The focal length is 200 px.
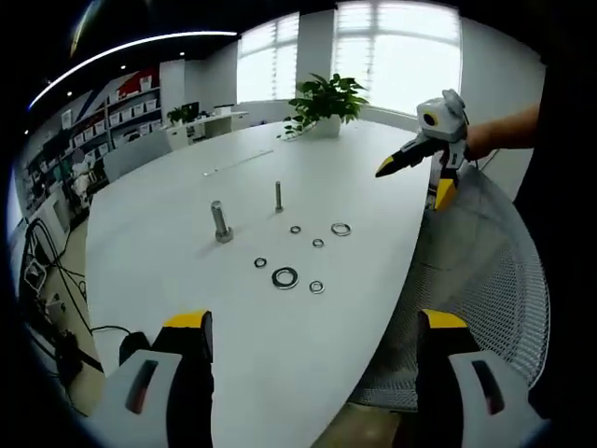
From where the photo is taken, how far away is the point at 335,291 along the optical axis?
258mm

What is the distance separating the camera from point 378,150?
0.939m

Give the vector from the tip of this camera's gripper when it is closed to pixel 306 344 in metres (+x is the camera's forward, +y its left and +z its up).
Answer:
(0.080, 0.007, -0.072)

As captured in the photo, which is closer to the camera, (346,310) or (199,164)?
(346,310)

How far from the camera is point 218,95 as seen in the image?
340.5 centimetres

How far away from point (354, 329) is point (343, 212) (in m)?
0.263

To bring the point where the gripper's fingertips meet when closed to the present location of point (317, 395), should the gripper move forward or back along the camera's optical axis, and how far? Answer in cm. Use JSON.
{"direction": "forward", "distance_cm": 3.2}

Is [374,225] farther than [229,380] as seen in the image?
Yes

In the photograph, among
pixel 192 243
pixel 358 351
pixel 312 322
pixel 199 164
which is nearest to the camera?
pixel 358 351

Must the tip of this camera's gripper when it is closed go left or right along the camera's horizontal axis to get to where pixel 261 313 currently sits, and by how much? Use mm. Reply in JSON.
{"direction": "left", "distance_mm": 63}

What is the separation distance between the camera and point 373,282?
0.895 ft

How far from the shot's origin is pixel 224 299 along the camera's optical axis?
0.235m

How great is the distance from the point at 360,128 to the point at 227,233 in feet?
5.583

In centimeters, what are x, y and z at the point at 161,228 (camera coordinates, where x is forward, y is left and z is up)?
(34.6, 32.4, 0.2)

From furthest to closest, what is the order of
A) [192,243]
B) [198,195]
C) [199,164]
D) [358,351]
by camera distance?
[199,164] > [198,195] > [192,243] > [358,351]

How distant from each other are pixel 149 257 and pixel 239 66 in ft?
15.425

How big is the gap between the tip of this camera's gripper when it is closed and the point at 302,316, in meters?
0.120

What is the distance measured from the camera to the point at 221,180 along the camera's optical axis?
0.543 m

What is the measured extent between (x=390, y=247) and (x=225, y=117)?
3288 mm

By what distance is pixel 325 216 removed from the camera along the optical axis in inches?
16.00

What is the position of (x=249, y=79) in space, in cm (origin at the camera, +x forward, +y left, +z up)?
(317.4, 127.2, 316.9)

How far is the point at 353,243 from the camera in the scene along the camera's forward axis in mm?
343

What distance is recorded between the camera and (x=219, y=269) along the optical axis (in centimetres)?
27.6

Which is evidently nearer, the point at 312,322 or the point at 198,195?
the point at 312,322

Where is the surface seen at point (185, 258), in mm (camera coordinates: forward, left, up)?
(286, 212, -49)

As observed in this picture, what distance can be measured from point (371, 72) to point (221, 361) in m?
3.262

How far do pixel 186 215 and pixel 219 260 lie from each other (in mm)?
190
